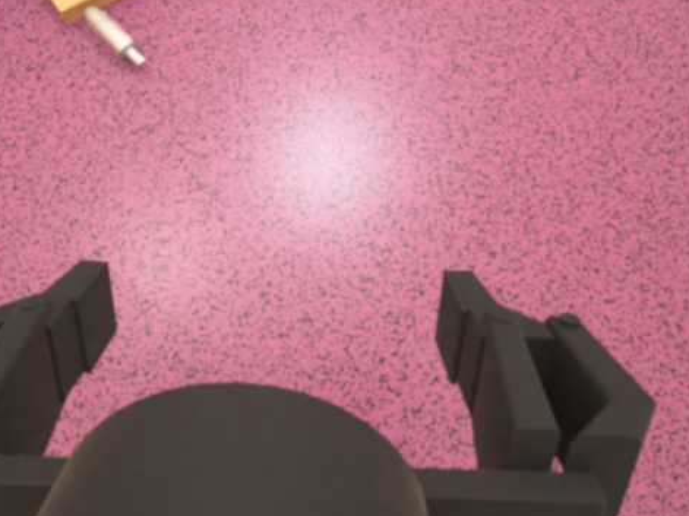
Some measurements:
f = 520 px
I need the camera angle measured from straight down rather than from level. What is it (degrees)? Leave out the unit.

16

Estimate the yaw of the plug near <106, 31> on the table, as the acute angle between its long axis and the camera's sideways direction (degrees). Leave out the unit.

45

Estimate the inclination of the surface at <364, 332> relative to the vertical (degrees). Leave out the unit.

90

